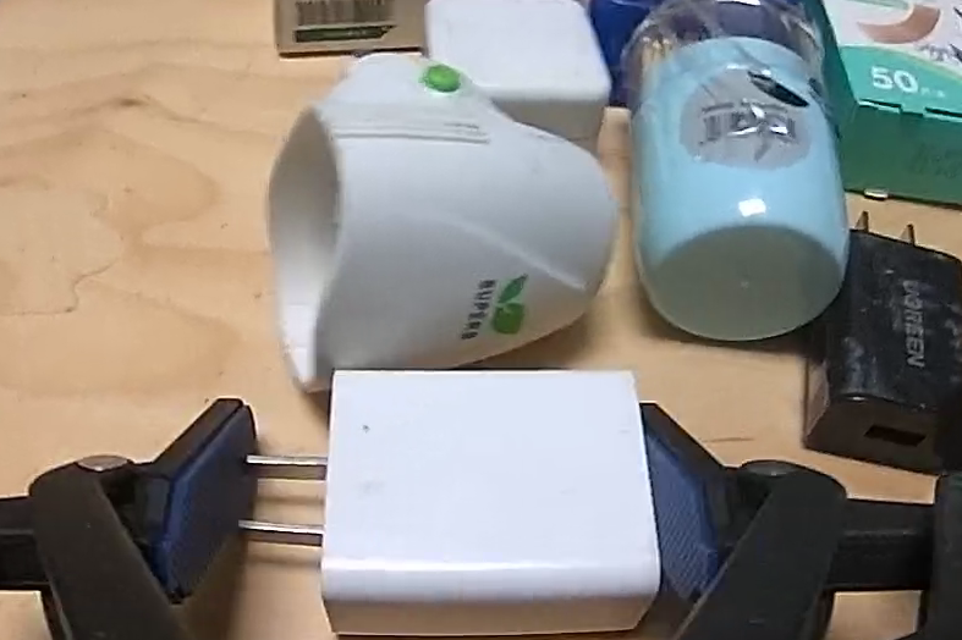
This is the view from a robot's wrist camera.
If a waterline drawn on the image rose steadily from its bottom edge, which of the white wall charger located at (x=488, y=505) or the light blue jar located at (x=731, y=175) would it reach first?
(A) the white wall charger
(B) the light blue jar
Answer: A
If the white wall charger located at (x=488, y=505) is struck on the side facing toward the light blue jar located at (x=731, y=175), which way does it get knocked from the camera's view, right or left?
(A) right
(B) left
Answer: B
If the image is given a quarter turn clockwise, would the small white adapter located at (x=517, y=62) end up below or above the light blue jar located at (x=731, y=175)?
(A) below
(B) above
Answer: B
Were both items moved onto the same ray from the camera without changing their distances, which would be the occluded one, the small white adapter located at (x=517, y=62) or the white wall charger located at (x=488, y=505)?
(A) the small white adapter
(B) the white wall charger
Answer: A
